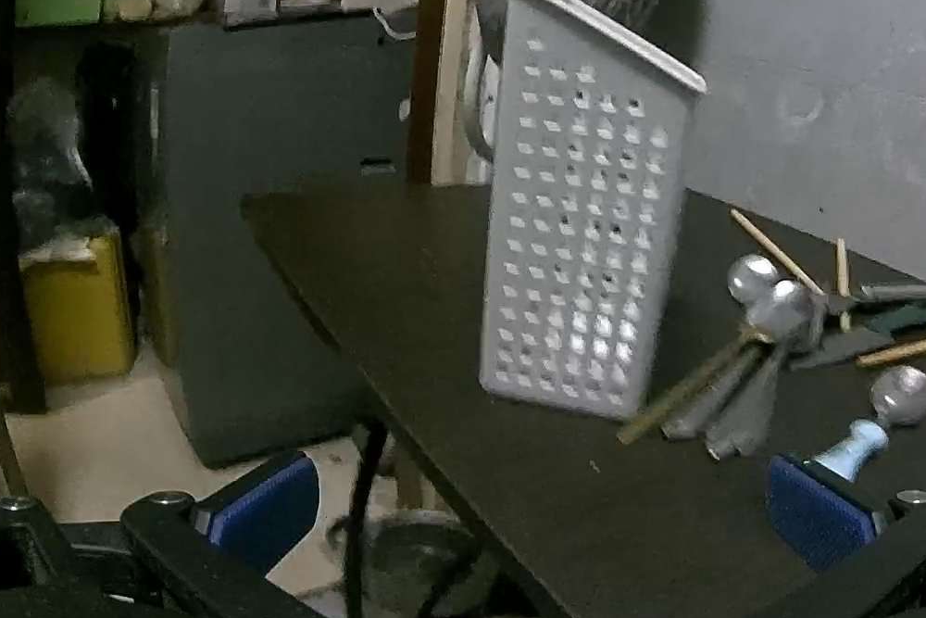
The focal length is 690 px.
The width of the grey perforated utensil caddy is 3 inches.
